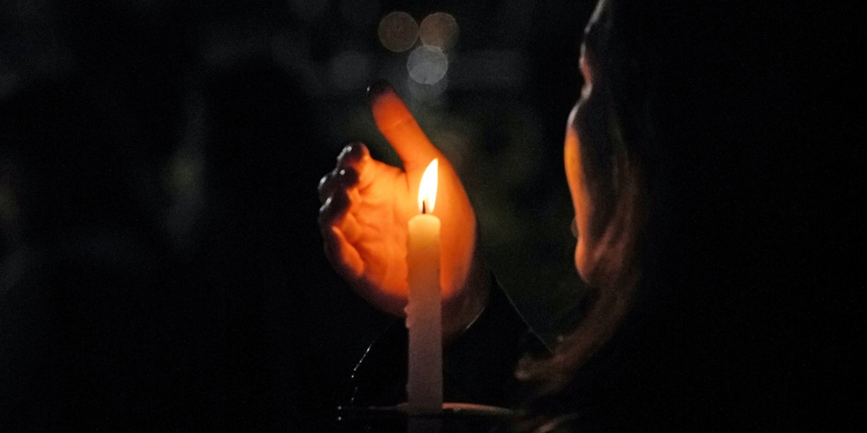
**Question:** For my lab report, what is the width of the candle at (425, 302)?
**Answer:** About 1.8 centimetres across.

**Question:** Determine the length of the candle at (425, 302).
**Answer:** Roughly 14.0 centimetres.

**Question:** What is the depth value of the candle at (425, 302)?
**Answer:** Roughly 63.2 centimetres from the viewpoint.

